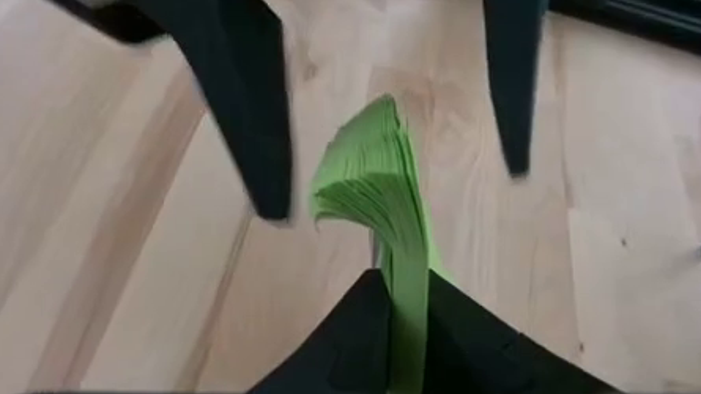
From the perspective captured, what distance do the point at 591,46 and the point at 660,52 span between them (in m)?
0.070

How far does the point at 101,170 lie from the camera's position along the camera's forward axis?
27.1 cm

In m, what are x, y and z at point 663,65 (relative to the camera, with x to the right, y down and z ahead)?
(0.266, -0.112, 0.433)

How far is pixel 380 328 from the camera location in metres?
0.076

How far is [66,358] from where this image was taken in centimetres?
21.8

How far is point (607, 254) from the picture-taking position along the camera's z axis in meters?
0.311

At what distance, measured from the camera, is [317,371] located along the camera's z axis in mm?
62

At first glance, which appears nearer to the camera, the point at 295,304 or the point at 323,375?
the point at 323,375

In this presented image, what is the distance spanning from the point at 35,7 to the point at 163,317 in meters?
0.231

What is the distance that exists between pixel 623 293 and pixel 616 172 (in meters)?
0.094

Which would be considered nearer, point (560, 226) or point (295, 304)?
point (295, 304)

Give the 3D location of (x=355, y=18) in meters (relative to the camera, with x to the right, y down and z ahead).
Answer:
(0.003, -0.134, 0.383)

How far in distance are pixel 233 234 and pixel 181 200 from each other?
3.4 centimetres

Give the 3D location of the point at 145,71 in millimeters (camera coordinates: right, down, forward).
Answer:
(-127, -78, 314)

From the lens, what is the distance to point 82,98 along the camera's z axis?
0.293m

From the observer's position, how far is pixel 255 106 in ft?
0.408

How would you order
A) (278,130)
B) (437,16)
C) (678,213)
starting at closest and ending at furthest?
(278,130) < (678,213) < (437,16)

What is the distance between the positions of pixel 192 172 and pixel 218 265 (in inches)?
2.30

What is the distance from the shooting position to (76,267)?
0.241 meters

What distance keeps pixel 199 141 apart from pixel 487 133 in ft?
0.616

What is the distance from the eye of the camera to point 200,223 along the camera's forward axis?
0.873ft

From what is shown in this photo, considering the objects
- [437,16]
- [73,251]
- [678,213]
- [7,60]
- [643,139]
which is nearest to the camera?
[73,251]

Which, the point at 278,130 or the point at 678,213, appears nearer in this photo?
the point at 278,130
